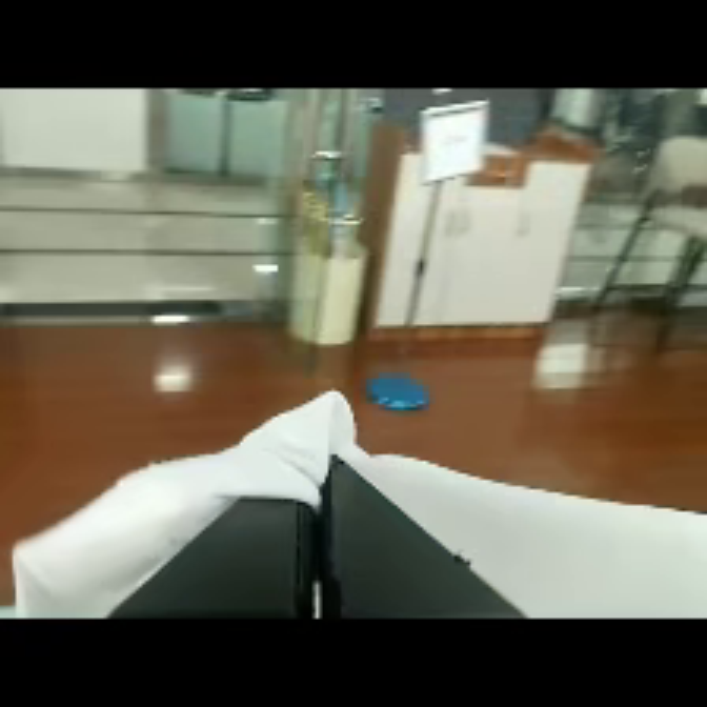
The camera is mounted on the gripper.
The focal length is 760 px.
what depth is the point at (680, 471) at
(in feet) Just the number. 8.6
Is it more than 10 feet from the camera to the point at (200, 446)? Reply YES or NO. NO
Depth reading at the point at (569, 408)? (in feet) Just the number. 9.6
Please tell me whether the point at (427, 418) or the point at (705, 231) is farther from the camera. point at (705, 231)
